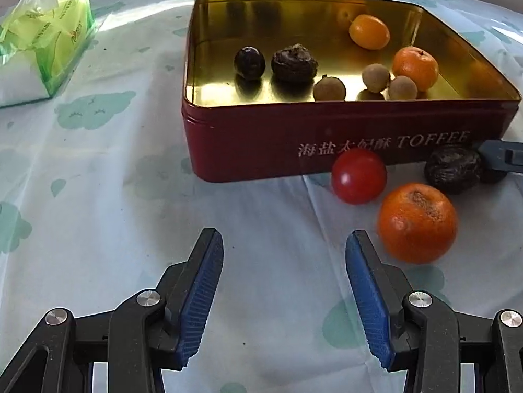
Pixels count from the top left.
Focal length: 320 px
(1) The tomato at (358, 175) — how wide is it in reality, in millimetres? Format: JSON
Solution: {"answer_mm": 30}
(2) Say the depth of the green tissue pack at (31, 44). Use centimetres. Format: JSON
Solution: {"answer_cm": 19.6}
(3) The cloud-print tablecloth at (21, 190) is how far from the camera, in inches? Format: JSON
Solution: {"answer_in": 6.2}
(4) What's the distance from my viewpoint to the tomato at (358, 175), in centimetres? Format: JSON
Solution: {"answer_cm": 16.2}
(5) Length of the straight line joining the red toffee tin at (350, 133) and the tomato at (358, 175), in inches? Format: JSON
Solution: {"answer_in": 1.0}
